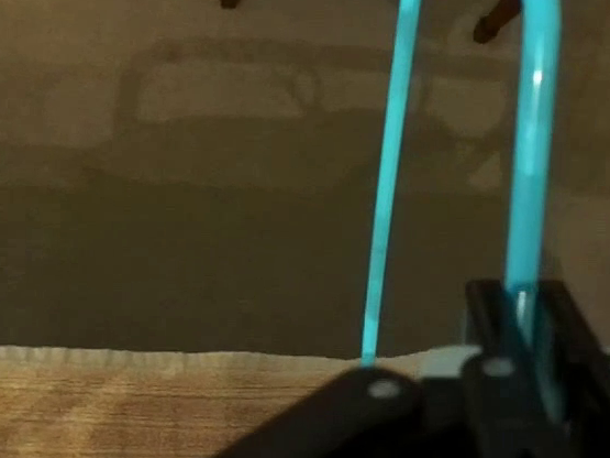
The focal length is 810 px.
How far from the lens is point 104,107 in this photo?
134.0 centimetres

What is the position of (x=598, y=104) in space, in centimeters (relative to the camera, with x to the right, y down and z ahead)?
(56.2, -23.9, 151.3)

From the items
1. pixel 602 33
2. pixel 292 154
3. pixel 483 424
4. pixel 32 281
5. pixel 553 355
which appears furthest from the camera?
pixel 602 33

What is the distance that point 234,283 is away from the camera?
1.338 metres

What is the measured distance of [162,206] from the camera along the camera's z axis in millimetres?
1335

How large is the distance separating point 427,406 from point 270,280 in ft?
4.031

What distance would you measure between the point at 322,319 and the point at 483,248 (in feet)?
1.046

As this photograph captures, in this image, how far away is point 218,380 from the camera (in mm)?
551

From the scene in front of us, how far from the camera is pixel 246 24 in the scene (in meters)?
1.398

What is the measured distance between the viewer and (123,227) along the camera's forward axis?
1.321 m

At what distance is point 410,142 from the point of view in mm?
1428

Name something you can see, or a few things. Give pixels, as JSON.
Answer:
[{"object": "hanger", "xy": [531, 105]}]

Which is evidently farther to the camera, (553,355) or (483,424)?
(553,355)

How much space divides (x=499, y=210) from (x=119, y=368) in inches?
40.16

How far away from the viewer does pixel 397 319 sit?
1.377m

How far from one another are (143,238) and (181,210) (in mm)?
76

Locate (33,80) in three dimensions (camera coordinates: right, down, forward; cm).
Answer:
(-42.9, -23.5, 132.8)

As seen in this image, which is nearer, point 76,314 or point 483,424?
point 483,424
